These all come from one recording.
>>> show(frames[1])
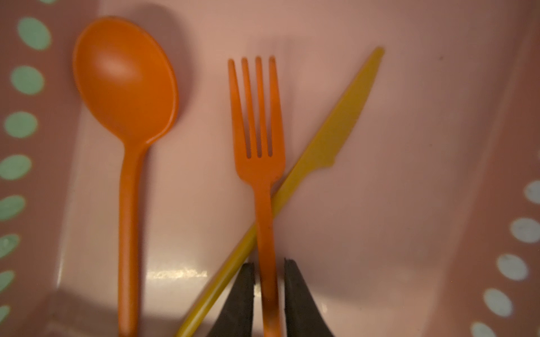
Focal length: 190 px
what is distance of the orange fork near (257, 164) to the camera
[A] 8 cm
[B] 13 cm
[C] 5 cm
A
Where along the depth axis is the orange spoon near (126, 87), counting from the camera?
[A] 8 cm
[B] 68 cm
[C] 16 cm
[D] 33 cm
A
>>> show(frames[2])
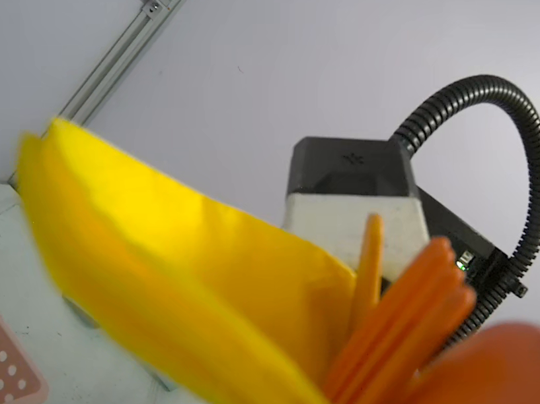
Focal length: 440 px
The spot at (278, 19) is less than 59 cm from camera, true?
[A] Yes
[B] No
B
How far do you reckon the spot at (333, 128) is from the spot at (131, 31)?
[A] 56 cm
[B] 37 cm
B
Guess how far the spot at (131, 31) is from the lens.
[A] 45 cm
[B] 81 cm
B
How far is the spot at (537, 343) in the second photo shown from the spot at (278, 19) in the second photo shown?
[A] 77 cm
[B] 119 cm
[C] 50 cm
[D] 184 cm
A
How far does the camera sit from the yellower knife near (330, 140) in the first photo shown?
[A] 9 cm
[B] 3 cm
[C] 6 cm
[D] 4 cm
A
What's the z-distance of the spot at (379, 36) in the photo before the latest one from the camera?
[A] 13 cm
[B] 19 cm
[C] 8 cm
C
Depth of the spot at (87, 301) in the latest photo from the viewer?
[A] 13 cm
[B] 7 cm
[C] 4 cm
B
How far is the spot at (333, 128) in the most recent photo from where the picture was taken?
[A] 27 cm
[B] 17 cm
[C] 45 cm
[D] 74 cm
D
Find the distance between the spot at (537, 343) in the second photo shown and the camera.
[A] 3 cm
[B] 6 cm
B
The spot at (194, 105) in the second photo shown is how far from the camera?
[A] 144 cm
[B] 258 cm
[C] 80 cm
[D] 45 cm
C
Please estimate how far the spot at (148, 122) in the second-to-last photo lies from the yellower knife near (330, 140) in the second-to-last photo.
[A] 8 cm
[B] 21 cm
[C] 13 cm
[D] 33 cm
A
